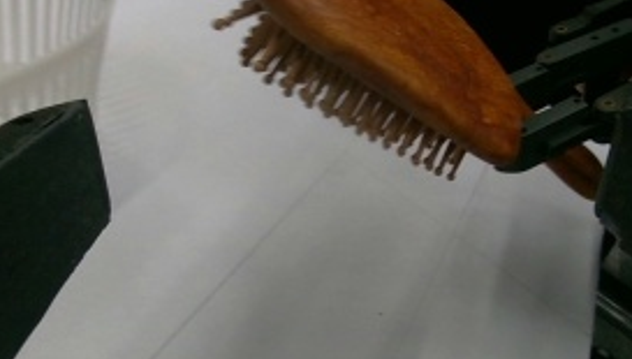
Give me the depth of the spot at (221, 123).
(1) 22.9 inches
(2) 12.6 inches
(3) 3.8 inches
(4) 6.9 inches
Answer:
(2) 12.6 inches
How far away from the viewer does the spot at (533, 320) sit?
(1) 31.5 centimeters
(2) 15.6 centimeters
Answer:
(1) 31.5 centimeters
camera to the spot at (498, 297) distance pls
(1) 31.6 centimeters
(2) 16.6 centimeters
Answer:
(1) 31.6 centimeters
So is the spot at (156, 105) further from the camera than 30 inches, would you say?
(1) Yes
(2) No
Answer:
(2) No
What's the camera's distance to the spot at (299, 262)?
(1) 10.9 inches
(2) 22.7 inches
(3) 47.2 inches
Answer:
(1) 10.9 inches
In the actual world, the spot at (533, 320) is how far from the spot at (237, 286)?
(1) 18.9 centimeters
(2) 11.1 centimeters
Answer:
(1) 18.9 centimeters
